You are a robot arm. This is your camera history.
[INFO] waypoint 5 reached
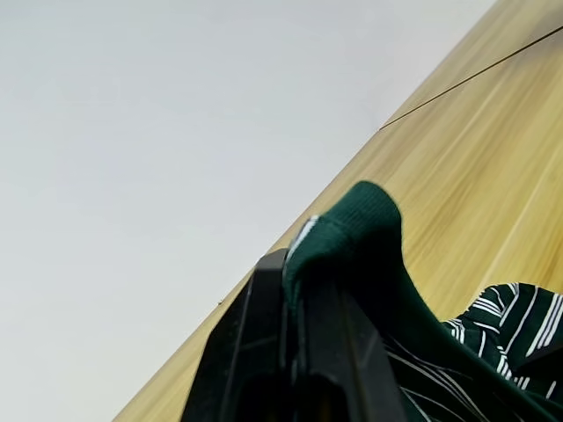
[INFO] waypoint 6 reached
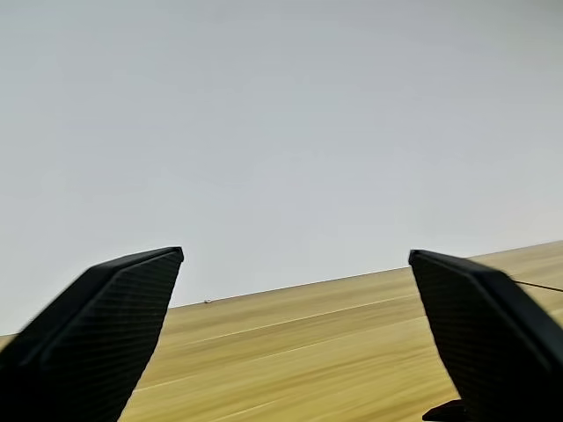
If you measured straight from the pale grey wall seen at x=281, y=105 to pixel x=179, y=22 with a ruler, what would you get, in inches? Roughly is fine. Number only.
12
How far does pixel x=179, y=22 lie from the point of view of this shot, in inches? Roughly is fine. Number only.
25
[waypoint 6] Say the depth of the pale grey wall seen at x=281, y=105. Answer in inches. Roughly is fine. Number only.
30
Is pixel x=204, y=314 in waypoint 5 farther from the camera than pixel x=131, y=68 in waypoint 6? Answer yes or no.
Yes
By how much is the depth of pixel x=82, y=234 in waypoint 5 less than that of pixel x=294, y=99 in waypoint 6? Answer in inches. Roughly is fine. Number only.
5
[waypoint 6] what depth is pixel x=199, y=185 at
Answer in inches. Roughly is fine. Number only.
29
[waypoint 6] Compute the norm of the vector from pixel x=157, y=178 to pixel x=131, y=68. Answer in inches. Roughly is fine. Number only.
10
